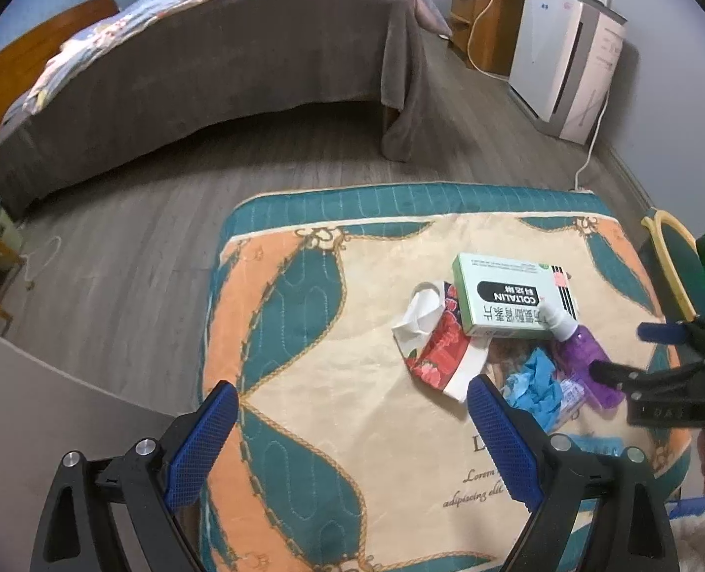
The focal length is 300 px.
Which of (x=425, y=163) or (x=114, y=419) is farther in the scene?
(x=425, y=163)

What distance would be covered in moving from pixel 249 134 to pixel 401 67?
516 mm

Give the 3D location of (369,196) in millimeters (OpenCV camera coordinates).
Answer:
(17, -95, 314)

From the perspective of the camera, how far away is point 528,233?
292mm

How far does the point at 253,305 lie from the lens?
25.9cm

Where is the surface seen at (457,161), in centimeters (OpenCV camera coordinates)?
(27.6, -33.2, 72.5)

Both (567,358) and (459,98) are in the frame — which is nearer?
(567,358)

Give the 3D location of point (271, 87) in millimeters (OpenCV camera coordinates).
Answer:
(-192, -477, 596)

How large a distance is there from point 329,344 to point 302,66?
0.63 m

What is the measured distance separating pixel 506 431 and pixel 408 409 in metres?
0.15

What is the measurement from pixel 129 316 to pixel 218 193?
1.205 feet

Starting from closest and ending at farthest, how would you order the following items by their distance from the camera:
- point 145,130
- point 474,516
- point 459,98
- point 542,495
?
point 542,495, point 474,516, point 145,130, point 459,98

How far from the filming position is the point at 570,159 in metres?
0.77

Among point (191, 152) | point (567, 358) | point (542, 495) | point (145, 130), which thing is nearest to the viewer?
point (542, 495)

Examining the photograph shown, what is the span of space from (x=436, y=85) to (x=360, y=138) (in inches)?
22.33

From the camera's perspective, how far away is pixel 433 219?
30.1 centimetres

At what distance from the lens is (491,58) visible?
43.15 inches

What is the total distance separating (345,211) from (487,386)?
9.55 inches

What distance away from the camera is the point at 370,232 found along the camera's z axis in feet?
0.96

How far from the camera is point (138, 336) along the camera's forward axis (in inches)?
19.66

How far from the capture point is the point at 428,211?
30.5 centimetres

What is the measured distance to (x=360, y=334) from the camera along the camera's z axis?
247 mm

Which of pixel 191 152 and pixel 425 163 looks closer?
pixel 425 163
